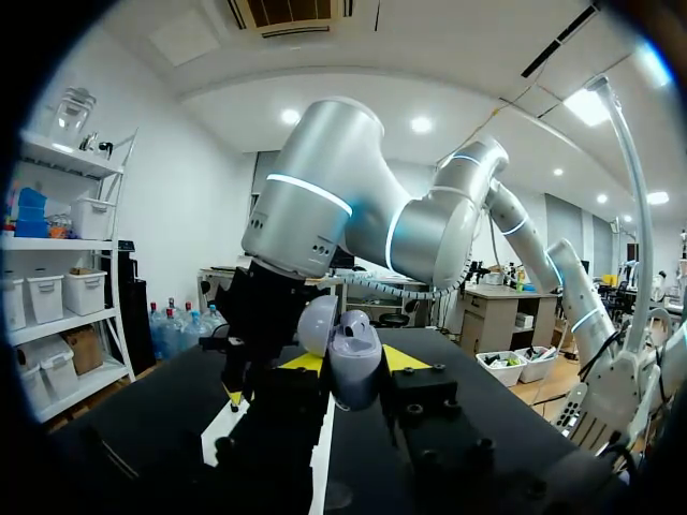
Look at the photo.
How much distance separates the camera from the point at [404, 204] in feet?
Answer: 0.8
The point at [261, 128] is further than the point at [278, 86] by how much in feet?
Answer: 2.4
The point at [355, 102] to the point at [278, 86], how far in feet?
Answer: 6.7
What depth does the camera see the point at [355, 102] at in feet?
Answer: 0.6
